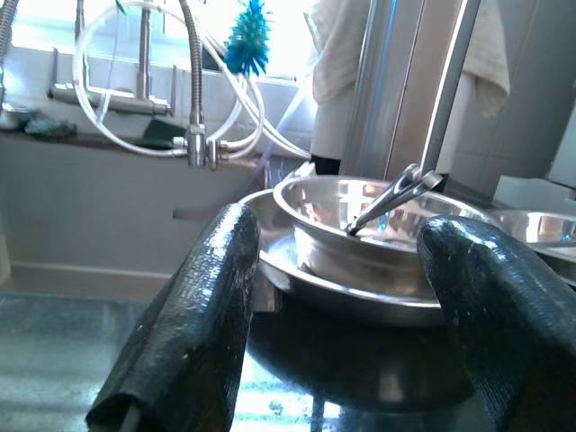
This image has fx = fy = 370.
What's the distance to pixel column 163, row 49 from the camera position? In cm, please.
About 55.6 cm.
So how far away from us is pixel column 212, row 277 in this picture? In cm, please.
Roughly 6.3 cm from the viewpoint.
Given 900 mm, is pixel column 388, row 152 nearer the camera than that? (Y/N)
Y
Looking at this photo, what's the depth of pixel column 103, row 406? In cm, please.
4.7 cm, roughly.
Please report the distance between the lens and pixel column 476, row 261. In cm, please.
Somewhere near 7.3 cm.
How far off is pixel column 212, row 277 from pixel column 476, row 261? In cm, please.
roughly 5.2 cm
